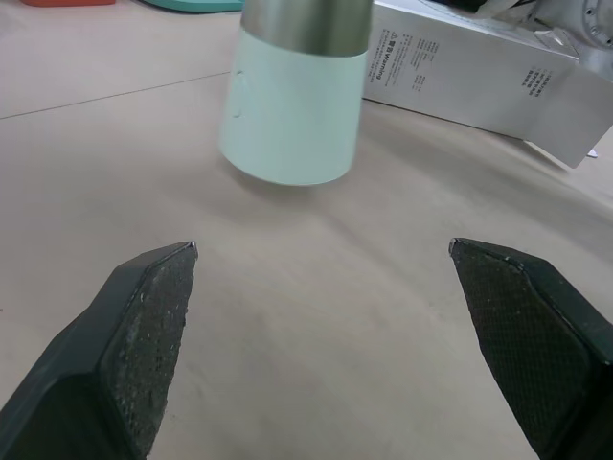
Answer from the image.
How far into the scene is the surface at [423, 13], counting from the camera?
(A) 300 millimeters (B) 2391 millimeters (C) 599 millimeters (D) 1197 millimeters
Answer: (A)
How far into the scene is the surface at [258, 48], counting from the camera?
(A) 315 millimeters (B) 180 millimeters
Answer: (B)
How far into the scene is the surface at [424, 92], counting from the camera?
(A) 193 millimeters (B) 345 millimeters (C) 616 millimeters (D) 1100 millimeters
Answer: (B)
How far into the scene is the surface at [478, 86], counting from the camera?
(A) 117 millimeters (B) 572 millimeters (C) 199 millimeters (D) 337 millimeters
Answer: (D)
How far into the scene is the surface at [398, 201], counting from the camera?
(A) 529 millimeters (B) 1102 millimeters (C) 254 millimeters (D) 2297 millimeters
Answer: (C)
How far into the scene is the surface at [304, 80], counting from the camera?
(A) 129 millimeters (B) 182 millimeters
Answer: (B)
